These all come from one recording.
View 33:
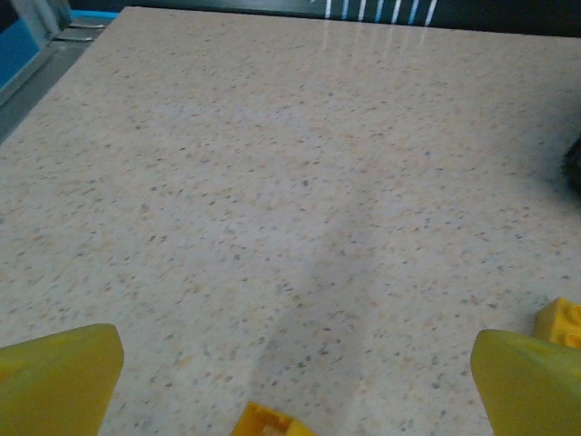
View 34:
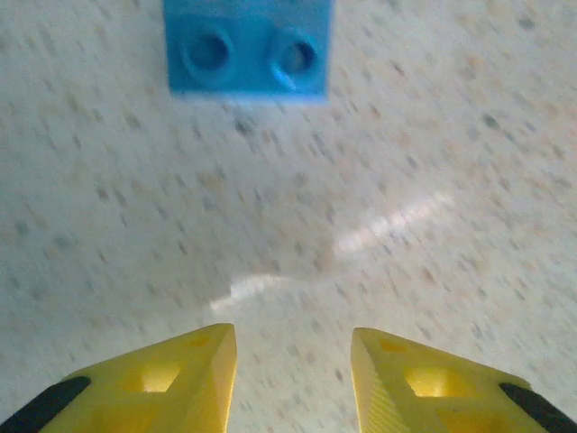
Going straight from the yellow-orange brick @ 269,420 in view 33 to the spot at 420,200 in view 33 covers 16 centimeters.
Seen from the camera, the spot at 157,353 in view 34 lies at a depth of 7 centimeters.
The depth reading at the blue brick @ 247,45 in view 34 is 7 centimeters.
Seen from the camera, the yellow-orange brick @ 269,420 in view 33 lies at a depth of 14 centimeters.
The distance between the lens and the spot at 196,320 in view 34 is 11 centimeters.
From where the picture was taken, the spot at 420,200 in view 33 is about 23 centimeters away.
